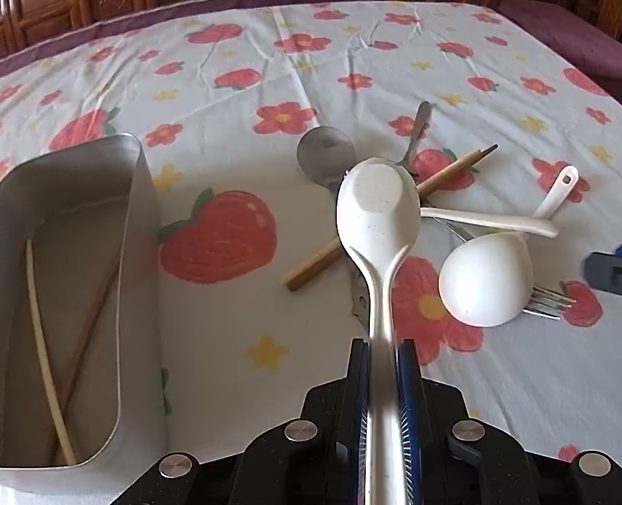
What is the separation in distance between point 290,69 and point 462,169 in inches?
8.82

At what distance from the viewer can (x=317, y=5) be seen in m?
0.562

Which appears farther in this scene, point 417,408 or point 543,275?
point 543,275

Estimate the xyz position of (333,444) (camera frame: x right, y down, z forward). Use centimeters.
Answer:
(0.4, 4.1, 7.9)

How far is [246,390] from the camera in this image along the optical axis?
192mm

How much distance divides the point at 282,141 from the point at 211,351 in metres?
0.183

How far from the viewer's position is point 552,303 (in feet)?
0.698

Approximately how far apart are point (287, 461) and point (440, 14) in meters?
0.668

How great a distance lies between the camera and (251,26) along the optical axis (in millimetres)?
505

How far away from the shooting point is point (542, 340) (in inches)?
7.82

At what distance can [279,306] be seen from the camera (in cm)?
22.3

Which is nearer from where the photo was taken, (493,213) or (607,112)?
(493,213)

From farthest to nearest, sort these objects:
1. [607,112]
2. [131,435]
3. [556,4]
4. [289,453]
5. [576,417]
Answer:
[556,4]
[607,112]
[576,417]
[131,435]
[289,453]

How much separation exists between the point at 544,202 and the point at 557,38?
2.610ft

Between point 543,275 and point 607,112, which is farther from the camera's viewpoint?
point 607,112

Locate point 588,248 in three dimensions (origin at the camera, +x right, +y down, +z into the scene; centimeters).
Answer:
(19.4, -0.2, 23.9)

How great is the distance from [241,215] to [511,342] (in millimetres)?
185

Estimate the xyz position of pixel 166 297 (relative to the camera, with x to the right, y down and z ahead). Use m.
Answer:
(-0.086, 0.026, 0.228)

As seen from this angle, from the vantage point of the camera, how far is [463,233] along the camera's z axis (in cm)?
25.1

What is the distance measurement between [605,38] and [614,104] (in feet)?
2.708

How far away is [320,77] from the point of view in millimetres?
390

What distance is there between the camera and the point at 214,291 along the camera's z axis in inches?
9.05

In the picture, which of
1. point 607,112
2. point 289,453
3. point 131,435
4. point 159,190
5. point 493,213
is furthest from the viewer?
point 607,112
